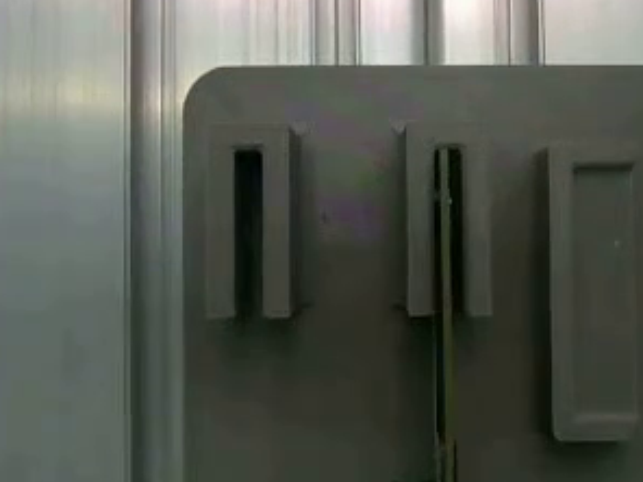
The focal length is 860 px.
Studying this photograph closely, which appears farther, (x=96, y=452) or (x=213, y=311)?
(x=96, y=452)

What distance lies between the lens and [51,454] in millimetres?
189

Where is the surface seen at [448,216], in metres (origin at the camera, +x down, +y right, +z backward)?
(-0.005, 0.024, -0.159)

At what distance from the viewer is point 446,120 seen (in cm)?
17.5

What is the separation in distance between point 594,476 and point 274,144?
0.308 feet

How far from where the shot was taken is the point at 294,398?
17.9 cm

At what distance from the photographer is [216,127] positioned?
0.16 meters

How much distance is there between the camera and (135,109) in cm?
18.8

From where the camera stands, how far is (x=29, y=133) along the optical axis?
0.19 meters

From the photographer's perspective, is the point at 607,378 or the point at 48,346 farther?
the point at 48,346

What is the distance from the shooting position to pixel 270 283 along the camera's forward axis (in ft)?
0.52

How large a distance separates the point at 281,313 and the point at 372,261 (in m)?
0.03

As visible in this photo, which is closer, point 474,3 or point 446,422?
point 446,422

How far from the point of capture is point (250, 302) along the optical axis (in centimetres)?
16.9

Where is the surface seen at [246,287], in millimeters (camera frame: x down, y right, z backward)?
(9, -14, -168)

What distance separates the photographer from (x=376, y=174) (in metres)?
0.18

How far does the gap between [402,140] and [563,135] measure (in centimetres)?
3.3

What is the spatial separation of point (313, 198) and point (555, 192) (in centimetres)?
4.8

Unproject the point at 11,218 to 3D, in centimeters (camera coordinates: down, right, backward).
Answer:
(-0.5, -6.6, -18.9)

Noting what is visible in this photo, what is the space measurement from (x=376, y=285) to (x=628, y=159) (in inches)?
2.21

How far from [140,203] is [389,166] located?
0.06 m
